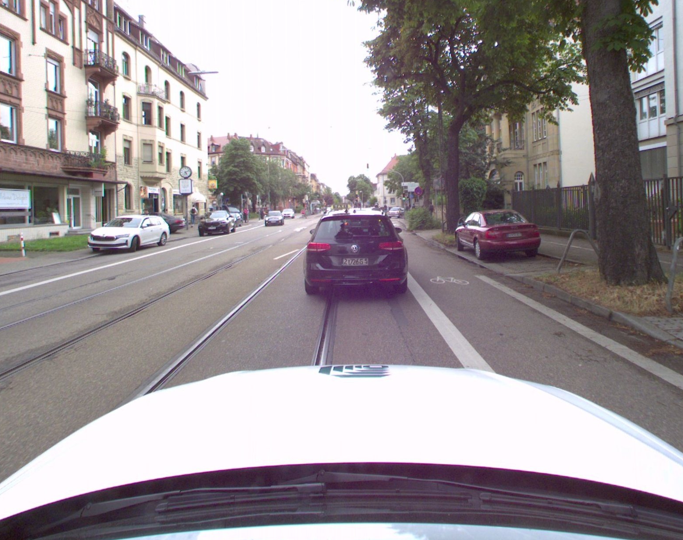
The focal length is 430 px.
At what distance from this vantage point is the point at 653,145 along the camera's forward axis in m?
19.3

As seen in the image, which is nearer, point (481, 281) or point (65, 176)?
point (481, 281)

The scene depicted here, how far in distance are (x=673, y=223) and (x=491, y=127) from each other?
1011 inches

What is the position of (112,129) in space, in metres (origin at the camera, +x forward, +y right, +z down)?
(29.48, -16.31, -9.90)

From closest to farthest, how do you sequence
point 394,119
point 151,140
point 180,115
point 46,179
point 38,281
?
1. point 38,281
2. point 46,179
3. point 394,119
4. point 151,140
5. point 180,115

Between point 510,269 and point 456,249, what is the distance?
502 cm

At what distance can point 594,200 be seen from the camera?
696 cm

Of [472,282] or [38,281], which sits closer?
[472,282]

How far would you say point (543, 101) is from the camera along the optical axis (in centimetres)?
1749

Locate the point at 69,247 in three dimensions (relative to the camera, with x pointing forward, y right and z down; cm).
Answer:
(1774, -1113, -96)

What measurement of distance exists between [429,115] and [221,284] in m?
19.6

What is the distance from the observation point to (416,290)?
7.69 m

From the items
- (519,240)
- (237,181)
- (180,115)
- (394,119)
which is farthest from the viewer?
(237,181)

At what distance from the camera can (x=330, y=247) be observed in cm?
651

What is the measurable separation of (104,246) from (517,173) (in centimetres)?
2977

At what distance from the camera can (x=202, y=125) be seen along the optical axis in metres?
49.4

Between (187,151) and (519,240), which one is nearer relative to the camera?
(519,240)

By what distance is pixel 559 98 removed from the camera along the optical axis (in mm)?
15697

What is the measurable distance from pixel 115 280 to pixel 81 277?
1336 millimetres

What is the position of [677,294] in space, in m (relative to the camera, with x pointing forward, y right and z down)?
(5.99, 4.69, 0.32)

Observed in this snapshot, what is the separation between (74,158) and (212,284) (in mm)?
24270

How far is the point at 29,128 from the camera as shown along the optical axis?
22720 mm

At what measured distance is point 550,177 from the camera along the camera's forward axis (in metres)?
29.9
